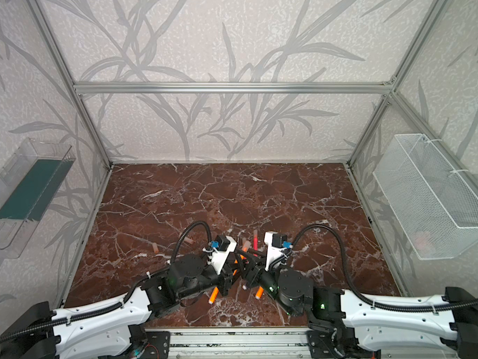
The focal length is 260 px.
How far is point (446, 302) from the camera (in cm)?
45.7
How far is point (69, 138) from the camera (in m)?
0.984
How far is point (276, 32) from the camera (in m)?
0.846
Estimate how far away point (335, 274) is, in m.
0.901
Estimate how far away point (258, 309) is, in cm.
81.9
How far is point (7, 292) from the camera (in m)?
0.697
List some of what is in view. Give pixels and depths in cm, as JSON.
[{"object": "horizontal aluminium crossbar", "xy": [77, 87], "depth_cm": 95.4}, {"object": "aluminium frame post", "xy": [47, 29], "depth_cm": 80.0}, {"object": "white wire mesh basket", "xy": [433, 221], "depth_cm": 78.5}]
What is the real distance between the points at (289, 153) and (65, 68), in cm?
98.5
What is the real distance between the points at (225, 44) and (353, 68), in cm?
48.0
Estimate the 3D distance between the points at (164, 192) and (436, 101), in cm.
102.3
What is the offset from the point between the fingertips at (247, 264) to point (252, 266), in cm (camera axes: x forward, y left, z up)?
-8.3, -0.2, 2.0
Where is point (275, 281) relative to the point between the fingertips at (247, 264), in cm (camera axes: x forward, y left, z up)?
-10.8, -5.4, -0.7
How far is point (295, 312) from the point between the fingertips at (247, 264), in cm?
18.2
